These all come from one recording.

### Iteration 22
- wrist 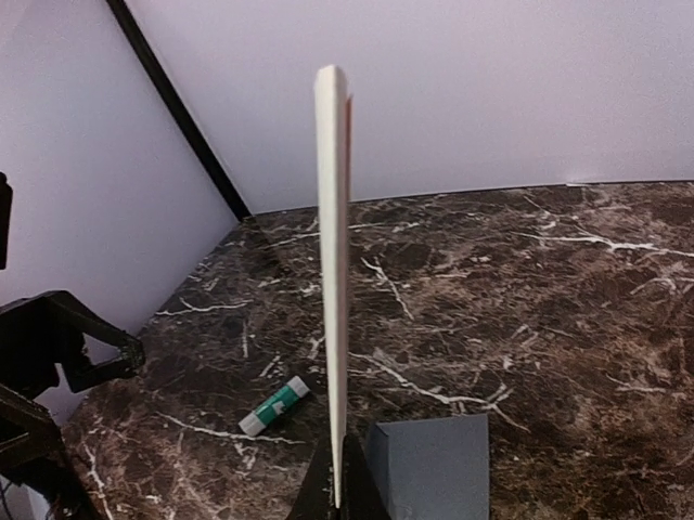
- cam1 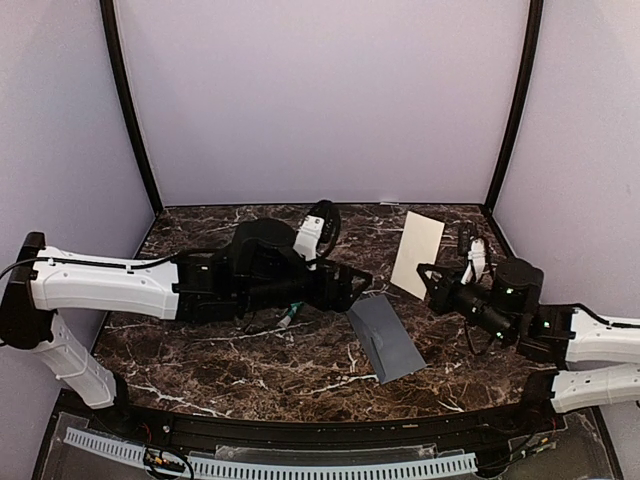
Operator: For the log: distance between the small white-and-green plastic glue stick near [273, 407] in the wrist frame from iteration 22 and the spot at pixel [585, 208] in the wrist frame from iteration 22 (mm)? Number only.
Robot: 479
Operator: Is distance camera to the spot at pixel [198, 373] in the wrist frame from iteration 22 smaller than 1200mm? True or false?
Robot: true

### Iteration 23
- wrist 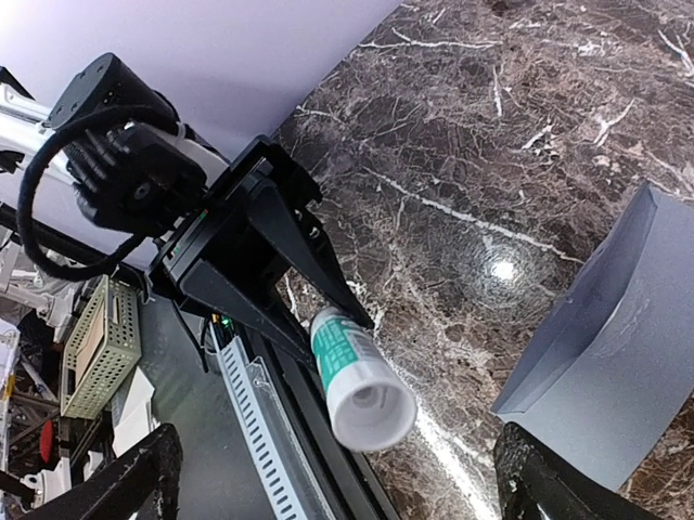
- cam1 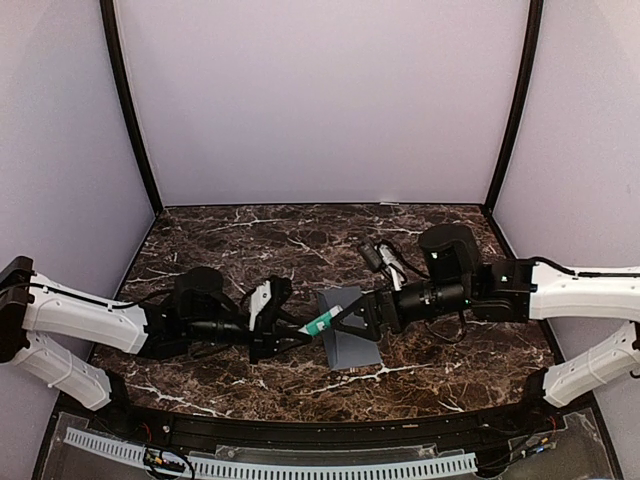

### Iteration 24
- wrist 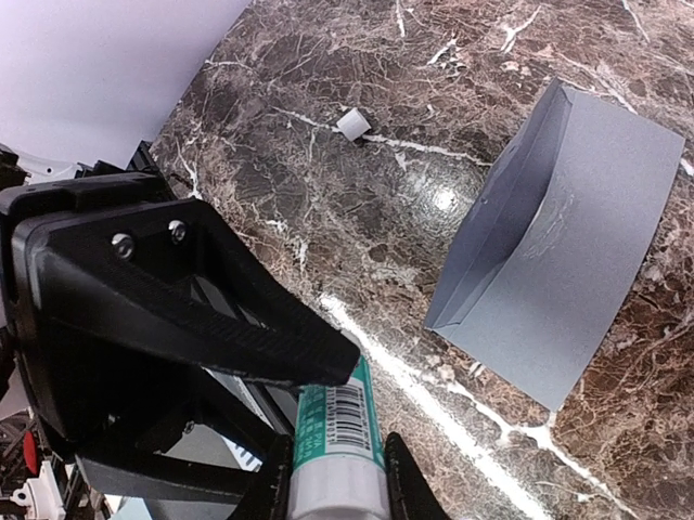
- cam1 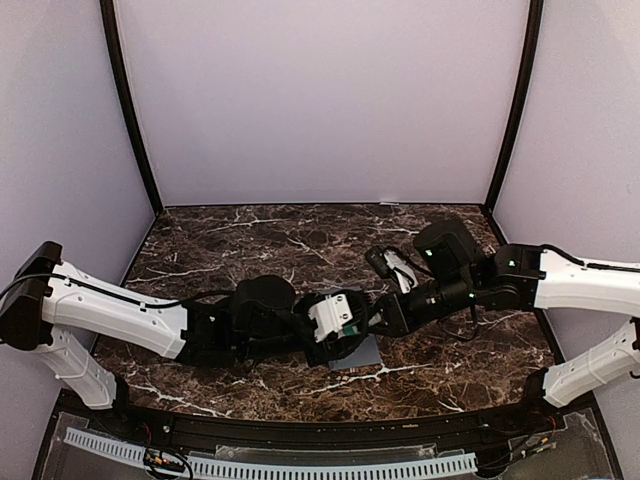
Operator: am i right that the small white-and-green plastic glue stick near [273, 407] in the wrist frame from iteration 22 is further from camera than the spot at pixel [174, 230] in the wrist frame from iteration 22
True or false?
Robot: false
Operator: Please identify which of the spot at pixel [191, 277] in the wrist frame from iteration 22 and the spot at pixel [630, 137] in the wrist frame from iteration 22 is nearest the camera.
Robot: spot at pixel [630, 137] in the wrist frame from iteration 22
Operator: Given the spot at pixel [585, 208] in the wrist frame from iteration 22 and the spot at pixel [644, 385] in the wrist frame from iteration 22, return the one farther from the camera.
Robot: spot at pixel [585, 208] in the wrist frame from iteration 22
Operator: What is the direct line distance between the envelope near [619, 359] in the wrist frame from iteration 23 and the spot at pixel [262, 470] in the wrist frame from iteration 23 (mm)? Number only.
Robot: 352
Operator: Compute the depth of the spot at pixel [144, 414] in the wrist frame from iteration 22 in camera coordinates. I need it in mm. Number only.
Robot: 494
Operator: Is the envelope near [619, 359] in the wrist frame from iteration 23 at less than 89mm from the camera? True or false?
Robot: false
